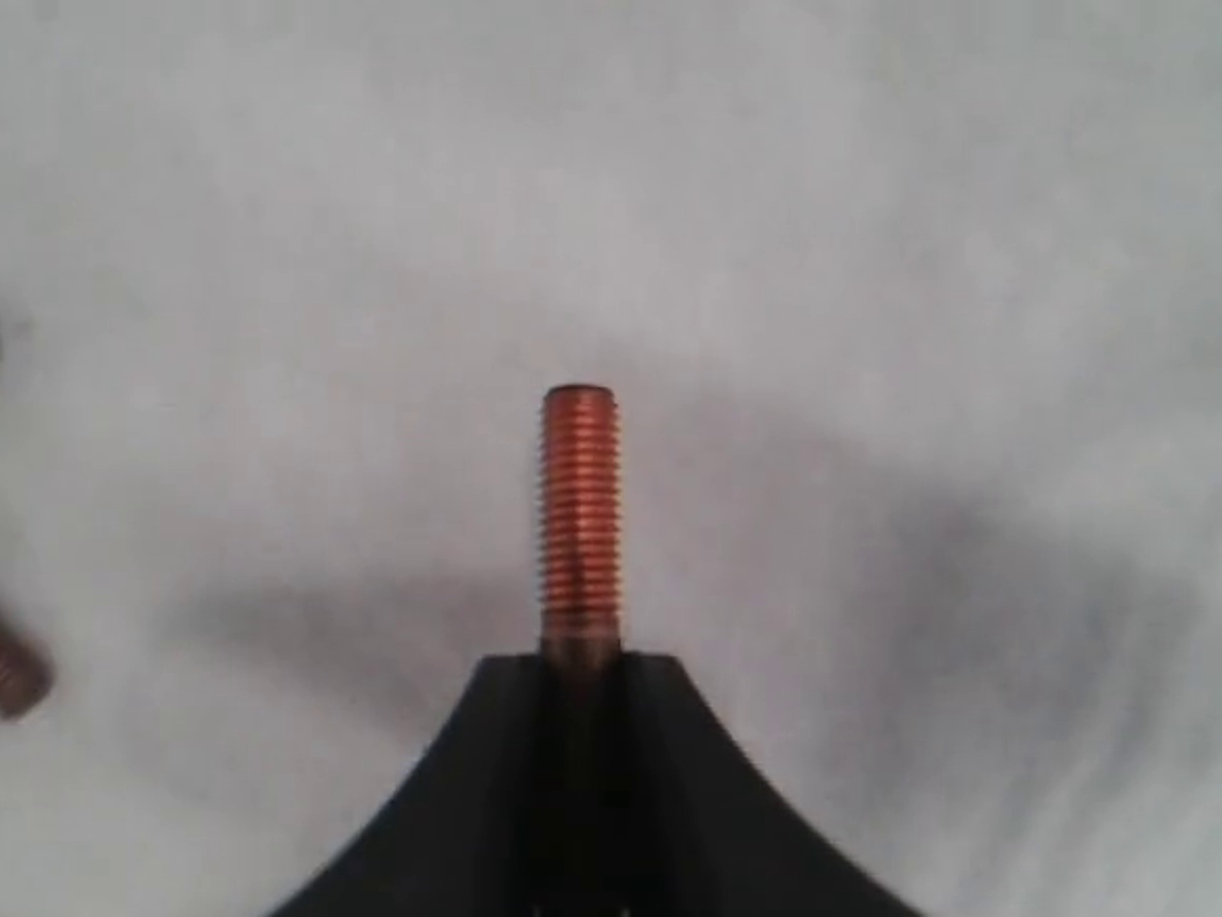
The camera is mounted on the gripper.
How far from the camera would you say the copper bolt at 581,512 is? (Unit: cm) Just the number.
11.0
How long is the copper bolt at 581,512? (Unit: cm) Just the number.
2.7
